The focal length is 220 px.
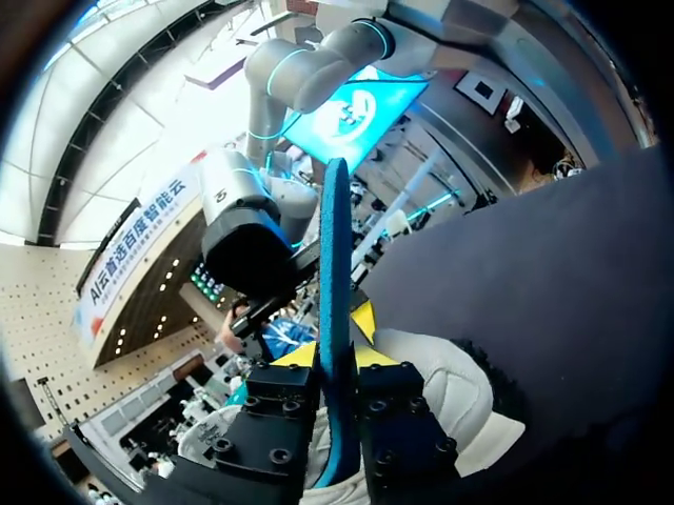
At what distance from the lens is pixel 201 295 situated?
20.952ft

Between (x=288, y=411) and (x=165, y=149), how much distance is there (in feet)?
21.932

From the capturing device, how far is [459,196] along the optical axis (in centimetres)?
267.2

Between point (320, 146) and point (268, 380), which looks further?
point (320, 146)

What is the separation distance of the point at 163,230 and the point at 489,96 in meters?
7.589

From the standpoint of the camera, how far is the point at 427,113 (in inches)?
52.43

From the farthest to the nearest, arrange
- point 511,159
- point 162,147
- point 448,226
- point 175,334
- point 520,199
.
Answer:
point 175,334
point 162,147
point 511,159
point 448,226
point 520,199

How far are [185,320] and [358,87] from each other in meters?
7.949

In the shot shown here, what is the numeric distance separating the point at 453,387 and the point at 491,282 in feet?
0.637

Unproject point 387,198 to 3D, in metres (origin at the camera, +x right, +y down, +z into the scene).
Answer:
(1.122, -1.284, 4.611)

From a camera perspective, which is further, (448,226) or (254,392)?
(448,226)

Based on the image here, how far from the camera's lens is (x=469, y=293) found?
0.257 metres

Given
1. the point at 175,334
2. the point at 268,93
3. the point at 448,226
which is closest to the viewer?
the point at 268,93

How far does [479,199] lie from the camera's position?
2.038 m

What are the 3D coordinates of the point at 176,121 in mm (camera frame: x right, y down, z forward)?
(-3925, -3375, 3678)

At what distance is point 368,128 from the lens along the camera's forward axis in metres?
1.333

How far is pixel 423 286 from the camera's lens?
40.5cm

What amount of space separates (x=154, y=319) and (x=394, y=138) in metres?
8.581

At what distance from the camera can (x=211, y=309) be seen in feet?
20.994

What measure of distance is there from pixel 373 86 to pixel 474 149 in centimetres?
90.2

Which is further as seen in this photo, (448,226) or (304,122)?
(304,122)

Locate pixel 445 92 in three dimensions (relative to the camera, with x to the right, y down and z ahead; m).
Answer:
(0.811, -1.213, 1.141)

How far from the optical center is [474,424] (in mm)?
79
